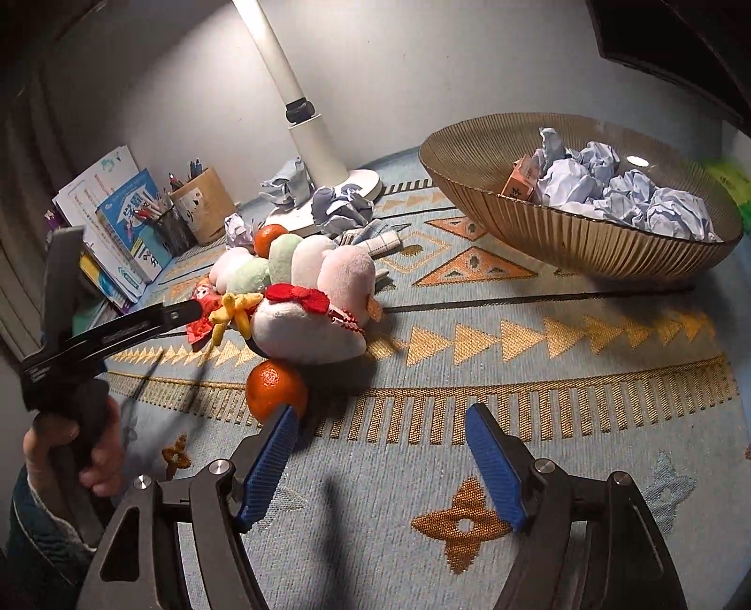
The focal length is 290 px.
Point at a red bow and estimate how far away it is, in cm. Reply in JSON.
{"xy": [314, 301], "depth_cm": 13.8}
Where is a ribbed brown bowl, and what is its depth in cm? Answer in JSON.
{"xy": [470, 157], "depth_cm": 23.8}
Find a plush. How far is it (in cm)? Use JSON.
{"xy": [309, 255], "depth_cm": 18.7}
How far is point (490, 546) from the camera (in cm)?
8.9
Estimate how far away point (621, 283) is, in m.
0.14
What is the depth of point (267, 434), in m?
0.09
